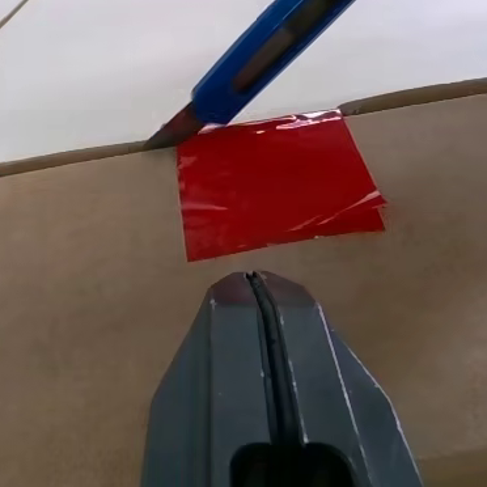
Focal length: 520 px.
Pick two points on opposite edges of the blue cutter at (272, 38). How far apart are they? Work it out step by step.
Actual span ≈ 1.3 cm
Opposite edges: (255, 21), (292, 58)
Span in the image = √((292 − 255)² + (58 − 21)²) = 52 px
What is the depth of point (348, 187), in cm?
12.3
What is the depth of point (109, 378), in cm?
9.8
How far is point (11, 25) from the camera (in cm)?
32.3
